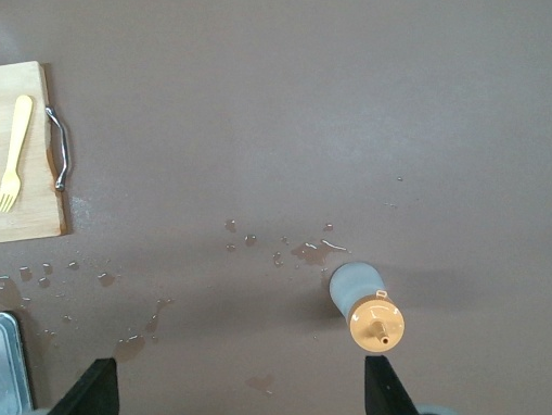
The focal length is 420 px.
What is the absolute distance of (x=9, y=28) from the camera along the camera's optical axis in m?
0.57

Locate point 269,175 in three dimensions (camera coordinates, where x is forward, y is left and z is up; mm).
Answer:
(568, 9, 43)

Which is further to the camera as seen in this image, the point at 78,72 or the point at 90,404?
the point at 78,72

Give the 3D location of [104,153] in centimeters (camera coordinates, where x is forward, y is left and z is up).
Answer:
(57.8, 23.8, 7.5)

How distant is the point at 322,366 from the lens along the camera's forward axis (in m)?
0.58

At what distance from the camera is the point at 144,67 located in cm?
56.9

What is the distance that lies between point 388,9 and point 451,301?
0.40m

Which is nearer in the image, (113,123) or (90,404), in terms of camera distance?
(90,404)

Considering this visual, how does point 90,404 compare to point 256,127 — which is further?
point 256,127

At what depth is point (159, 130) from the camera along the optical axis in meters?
0.57

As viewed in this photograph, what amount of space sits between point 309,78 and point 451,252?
0.981 feet

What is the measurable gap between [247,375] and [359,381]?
15.5cm

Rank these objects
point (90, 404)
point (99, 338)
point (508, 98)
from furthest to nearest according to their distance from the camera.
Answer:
1. point (99, 338)
2. point (508, 98)
3. point (90, 404)

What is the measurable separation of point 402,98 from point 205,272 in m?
0.35

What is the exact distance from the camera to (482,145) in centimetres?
55.1

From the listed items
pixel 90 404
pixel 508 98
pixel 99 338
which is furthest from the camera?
pixel 99 338

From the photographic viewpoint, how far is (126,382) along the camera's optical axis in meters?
0.59

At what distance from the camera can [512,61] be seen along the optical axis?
0.54 meters

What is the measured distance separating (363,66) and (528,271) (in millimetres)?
348

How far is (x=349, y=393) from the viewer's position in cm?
57.9

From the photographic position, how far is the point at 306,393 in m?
0.58

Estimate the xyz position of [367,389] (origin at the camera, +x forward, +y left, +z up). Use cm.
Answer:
(14.6, -3.2, -6.3)

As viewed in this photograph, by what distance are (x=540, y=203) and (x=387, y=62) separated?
27.3 centimetres
